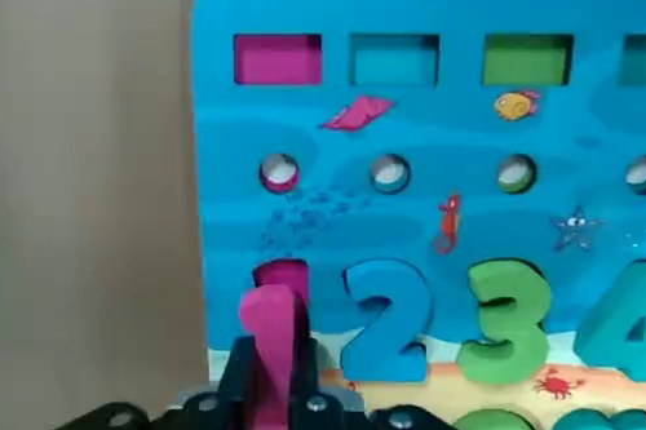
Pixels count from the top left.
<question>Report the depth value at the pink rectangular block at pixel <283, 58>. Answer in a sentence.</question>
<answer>The camera is separated from the pink rectangular block at pixel <283, 58> by 0.153 m.</answer>
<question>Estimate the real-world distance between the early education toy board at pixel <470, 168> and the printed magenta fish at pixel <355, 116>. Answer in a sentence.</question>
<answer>A straight line from the early education toy board at pixel <470, 168> to the printed magenta fish at pixel <355, 116> would be 0.040 m long.</answer>
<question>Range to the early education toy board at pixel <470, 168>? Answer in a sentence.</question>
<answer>The estimated depth of the early education toy board at pixel <470, 168> from the camera is 0.157 m.</answer>
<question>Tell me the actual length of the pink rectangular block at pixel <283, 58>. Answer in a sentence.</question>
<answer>Along its longest axis, the pink rectangular block at pixel <283, 58> measures 0.026 m.</answer>
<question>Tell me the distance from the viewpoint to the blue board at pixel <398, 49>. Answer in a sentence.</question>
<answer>The blue board at pixel <398, 49> is at a depth of 0.152 m.</answer>
